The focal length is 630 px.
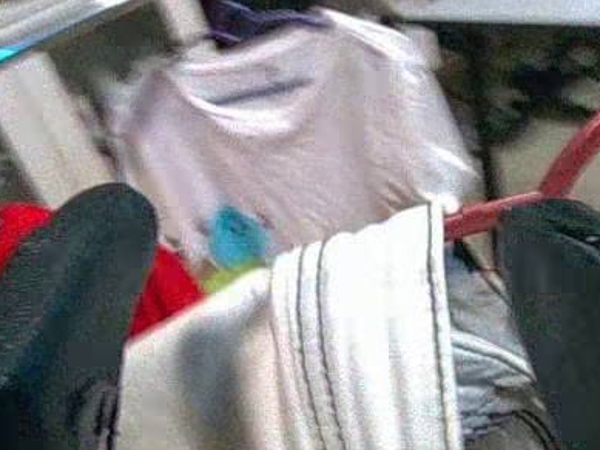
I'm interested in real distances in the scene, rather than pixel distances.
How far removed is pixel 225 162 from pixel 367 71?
19.4 centimetres

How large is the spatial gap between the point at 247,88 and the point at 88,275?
62.1cm

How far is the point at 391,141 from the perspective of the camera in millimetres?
682

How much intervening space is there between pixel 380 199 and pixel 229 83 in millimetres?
220

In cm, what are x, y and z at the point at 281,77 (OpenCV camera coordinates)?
(-2.1, -15.9, 66.9)

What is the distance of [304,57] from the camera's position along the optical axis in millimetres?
654

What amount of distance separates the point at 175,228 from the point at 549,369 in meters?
0.694

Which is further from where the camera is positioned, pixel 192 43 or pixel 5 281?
pixel 192 43

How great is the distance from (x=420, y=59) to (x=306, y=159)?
167mm

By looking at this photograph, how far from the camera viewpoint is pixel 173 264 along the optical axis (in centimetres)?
54.7

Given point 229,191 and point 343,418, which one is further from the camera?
point 229,191

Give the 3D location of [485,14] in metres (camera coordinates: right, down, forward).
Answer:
(0.236, -0.268, 0.791)

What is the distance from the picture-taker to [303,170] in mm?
724

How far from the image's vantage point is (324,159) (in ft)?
2.341

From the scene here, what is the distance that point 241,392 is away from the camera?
0.429ft

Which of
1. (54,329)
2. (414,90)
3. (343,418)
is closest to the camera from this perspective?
(54,329)

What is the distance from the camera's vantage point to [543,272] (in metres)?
0.088

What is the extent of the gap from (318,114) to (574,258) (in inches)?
24.07

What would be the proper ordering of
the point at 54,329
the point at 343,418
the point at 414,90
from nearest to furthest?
1. the point at 54,329
2. the point at 343,418
3. the point at 414,90

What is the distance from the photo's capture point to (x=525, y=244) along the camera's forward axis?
93 mm

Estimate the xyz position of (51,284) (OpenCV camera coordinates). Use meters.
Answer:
(-0.027, 0.007, 0.069)

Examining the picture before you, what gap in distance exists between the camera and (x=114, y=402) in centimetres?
8.3
